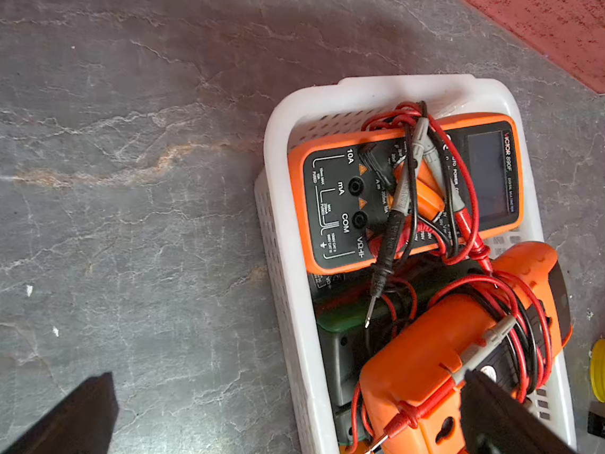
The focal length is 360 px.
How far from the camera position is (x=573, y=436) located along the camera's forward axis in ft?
1.19

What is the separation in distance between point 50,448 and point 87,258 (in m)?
0.18

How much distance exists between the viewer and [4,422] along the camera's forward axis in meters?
0.21

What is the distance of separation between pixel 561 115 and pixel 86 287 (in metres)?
0.71

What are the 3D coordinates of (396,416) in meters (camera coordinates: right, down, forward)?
(0.048, 0.090, 0.199)

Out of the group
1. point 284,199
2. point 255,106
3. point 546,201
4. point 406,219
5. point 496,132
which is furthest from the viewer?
point 546,201

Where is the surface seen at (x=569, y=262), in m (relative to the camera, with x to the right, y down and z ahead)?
(0.421, 0.049, 0.598)

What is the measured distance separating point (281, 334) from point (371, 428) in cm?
9.4

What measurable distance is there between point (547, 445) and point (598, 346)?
716 millimetres

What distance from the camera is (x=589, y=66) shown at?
2.129ft

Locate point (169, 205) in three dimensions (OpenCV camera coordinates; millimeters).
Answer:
(-99, -16, 260)

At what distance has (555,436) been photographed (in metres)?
0.08

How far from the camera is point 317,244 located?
0.682ft

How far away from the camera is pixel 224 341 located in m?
0.28

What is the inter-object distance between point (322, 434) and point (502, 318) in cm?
12.5

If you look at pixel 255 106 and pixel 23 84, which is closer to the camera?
pixel 23 84

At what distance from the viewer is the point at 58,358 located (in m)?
0.22

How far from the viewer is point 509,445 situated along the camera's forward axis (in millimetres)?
83

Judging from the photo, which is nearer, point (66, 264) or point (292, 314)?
point (292, 314)

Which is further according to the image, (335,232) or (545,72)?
(545,72)

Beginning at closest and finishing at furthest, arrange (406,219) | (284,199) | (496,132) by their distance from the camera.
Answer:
(284,199) → (406,219) → (496,132)

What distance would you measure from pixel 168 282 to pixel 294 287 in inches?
4.45

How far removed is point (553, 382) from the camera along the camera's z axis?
0.35 meters
